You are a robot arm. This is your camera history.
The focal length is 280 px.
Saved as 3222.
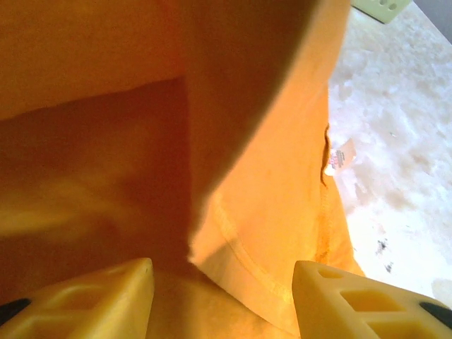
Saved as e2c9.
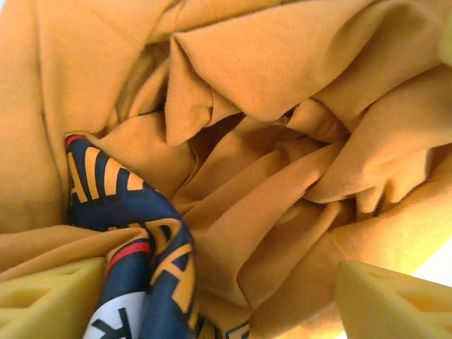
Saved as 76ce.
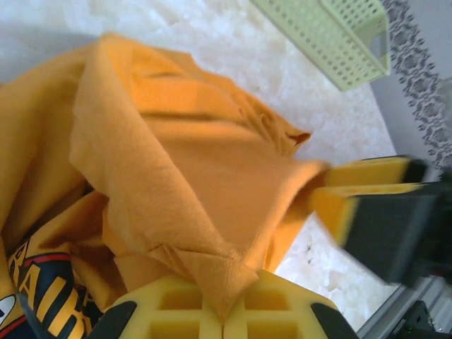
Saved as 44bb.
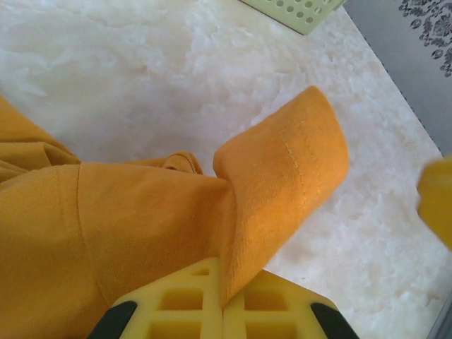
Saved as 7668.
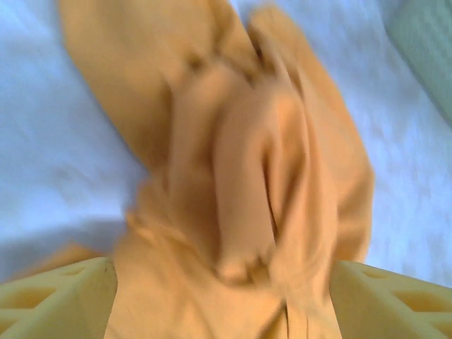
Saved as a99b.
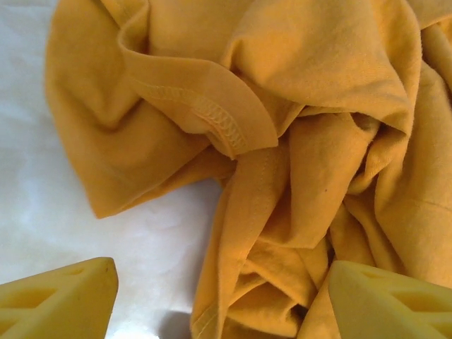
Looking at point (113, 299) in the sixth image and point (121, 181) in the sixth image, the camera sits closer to point (113, 299) in the sixth image.
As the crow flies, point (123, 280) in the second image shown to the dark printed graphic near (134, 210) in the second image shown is 3 centimeters.
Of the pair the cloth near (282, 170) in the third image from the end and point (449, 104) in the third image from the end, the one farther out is point (449, 104) in the third image from the end.
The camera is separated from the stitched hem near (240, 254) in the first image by 16 centimeters.
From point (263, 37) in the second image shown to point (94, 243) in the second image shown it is 9 centimeters.
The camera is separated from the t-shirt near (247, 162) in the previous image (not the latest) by 16 centimeters.
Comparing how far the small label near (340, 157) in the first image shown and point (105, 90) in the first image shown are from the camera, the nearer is point (105, 90) in the first image shown.
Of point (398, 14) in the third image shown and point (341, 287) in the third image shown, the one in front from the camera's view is point (341, 287) in the third image shown.
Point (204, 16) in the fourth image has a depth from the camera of 30 centimeters.
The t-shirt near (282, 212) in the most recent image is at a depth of 15 centimeters.
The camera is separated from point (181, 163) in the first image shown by 18 centimeters.
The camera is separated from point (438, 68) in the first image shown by 38 centimeters.
